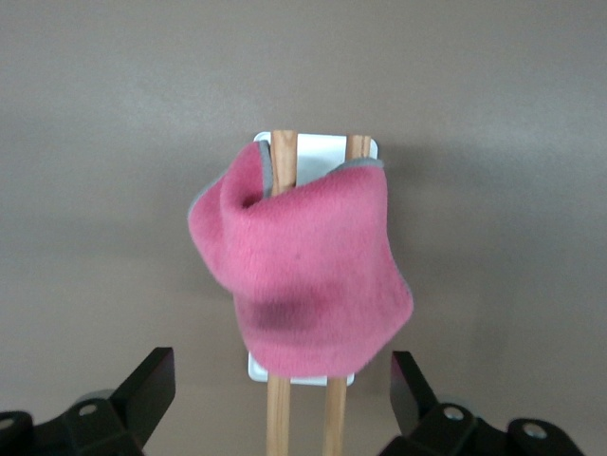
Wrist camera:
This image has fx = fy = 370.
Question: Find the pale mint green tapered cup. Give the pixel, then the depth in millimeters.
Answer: I'd need a view that shows the pale mint green tapered cup, and this one doesn't.

Question: Locate any chopsticks with one point.
Answer: (282, 408)

Question: Where in the image can you see the cloth?
Answer: (308, 275)

Question: How far is pixel (414, 233) from where the picture was taken? Reply in plain English.
Answer: Pixel (414, 233) appears at a camera distance of 337 mm.

Question: Tell me if pixel (468, 147) is beyond 200 mm from the camera. Reply YES or NO.
Answer: YES

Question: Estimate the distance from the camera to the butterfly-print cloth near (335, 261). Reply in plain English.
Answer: I can't find the butterfly-print cloth in this picture.

